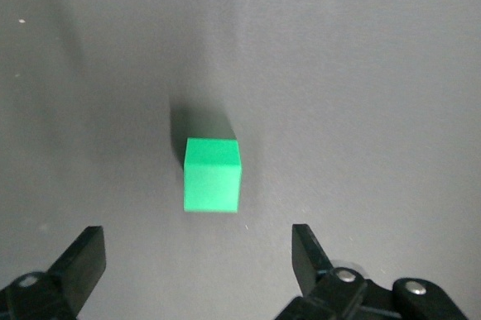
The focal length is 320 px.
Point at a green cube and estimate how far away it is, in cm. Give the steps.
Position in the image: (211, 174)
Edges: (212, 138), (212, 212)
Size in pixels = 212 - 138 = 74 px
Real size ≈ 4.8 cm
Depth = focal length · real size / size in pixels = 320 · 4.8 / 74 = 20.8 cm
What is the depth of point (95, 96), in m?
0.20
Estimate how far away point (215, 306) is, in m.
0.29
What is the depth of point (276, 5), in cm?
18.0
